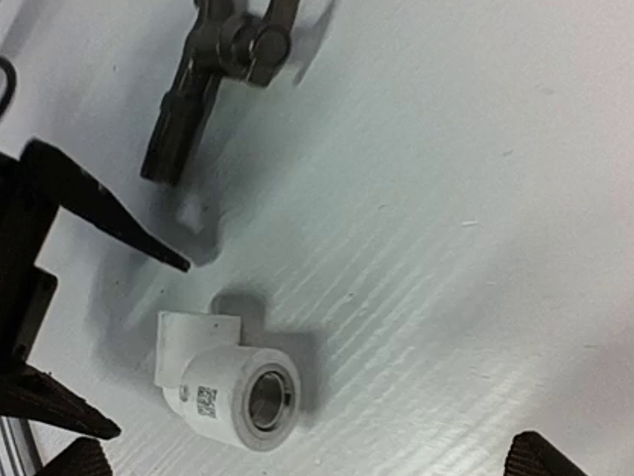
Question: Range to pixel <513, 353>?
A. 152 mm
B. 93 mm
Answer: A

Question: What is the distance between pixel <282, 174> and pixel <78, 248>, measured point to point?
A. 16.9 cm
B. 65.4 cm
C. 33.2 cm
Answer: A

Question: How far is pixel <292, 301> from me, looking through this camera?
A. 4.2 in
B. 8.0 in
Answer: B

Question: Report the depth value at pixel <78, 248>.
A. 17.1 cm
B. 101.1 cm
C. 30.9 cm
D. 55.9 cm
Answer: C

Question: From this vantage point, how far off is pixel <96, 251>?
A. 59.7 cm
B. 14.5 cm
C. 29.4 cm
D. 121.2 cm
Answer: C

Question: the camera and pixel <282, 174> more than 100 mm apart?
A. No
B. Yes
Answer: B

